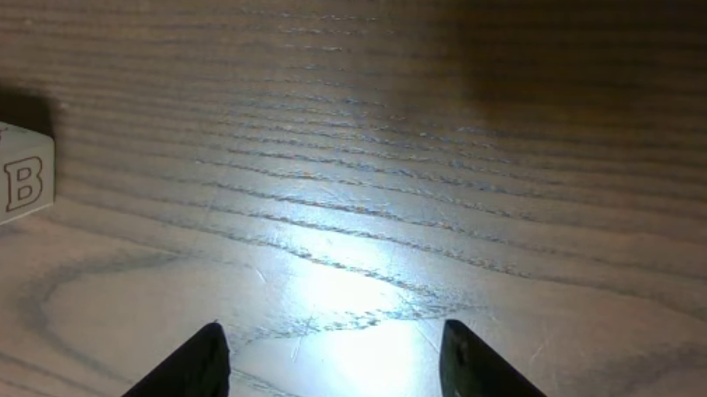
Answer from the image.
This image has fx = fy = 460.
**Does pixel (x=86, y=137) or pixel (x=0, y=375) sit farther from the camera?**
pixel (x=0, y=375)

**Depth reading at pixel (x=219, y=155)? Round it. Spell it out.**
sixteen centimetres

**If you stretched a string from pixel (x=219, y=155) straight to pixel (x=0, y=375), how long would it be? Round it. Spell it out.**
eighteen centimetres

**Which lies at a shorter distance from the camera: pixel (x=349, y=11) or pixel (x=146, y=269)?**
pixel (x=349, y=11)

